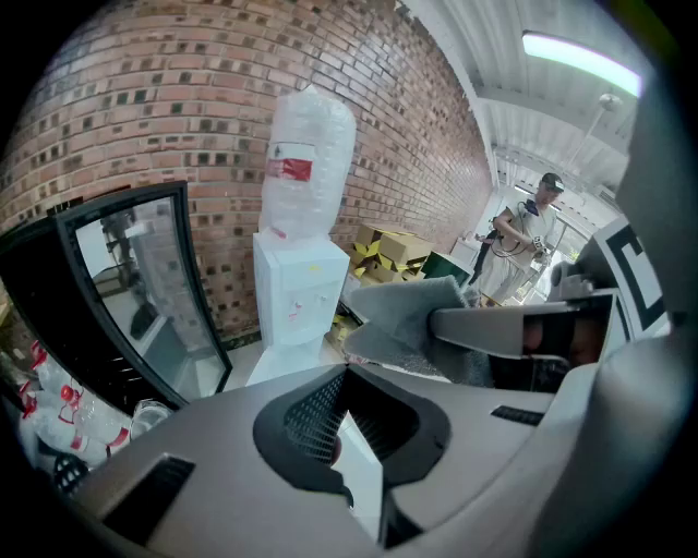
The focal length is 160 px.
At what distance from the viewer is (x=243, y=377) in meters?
0.81

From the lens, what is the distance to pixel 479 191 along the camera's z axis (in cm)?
239.0

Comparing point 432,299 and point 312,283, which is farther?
point 312,283

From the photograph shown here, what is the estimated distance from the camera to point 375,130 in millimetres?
718

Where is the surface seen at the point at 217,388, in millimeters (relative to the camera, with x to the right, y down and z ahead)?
(-758, 647, 687)

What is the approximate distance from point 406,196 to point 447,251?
221.6cm

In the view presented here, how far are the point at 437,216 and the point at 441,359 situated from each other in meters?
2.08

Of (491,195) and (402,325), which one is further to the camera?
(491,195)

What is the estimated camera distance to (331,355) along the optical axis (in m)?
1.12

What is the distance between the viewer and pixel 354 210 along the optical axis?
0.97 meters

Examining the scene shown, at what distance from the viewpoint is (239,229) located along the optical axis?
0.62 metres

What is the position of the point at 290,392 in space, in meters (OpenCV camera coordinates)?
(-0.028, 0.056, 0.066)

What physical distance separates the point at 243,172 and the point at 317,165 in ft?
1.19

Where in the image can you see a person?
[524, 234]

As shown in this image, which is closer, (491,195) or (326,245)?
(326,245)

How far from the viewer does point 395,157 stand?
2.977ft

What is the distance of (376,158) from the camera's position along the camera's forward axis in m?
0.84

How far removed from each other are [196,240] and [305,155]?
557 millimetres
